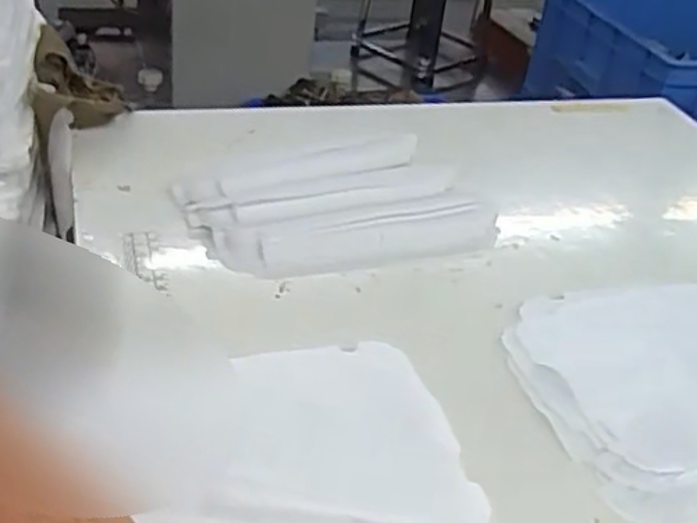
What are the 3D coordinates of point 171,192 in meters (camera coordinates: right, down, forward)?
(-0.114, -0.044, 0.532)

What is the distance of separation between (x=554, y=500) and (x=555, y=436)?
40 millimetres

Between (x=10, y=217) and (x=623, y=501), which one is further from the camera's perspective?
(x=10, y=217)

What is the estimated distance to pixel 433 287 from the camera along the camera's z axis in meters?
0.49

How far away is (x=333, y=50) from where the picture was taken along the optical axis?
2879 millimetres

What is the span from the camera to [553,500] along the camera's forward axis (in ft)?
1.19

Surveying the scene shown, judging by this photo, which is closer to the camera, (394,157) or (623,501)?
(623,501)

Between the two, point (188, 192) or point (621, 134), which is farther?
point (621, 134)

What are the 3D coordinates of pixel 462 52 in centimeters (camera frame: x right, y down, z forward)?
(37.4, -68.5, 276.0)

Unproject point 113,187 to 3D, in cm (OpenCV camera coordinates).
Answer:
(-15.2, -4.8, 53.2)

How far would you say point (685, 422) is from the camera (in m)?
0.40

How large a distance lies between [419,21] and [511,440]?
2643 millimetres

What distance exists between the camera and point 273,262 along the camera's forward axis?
0.48 m

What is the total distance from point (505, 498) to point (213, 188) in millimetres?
270

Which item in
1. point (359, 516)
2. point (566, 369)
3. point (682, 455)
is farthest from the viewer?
point (566, 369)

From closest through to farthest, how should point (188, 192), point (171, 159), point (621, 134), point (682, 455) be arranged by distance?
point (682, 455) → point (188, 192) → point (171, 159) → point (621, 134)

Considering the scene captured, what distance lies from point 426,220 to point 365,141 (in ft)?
0.34

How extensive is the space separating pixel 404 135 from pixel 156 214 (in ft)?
0.70

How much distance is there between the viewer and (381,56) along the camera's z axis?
2.85m

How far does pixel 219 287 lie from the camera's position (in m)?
0.47

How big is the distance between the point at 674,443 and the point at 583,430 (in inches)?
1.61

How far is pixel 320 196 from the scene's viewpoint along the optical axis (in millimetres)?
529

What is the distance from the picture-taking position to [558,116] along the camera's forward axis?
731mm
